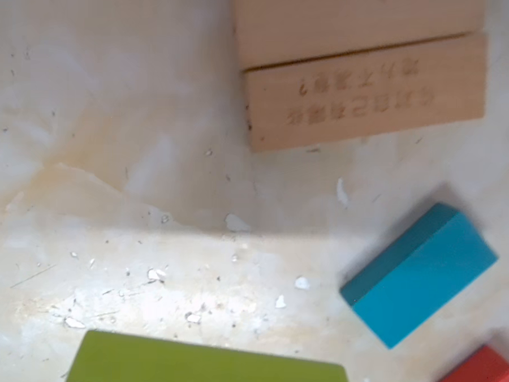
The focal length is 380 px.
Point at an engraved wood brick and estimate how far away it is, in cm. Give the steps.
Location: (417, 85)
Opposite edges: (247, 112), (486, 74)
Size in pixels = sqrt((486 - 247)**2 + (112 - 74)**2) = 242 px
Physical size ~ 7.6 cm
Depth = focal length * physical size / size in pixels = 380 * 7.6 / 242 = 11.9 cm
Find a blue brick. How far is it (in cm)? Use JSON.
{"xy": [439, 254], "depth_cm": 13.6}
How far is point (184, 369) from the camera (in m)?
0.082
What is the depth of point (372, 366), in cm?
16.2
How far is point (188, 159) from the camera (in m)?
0.141
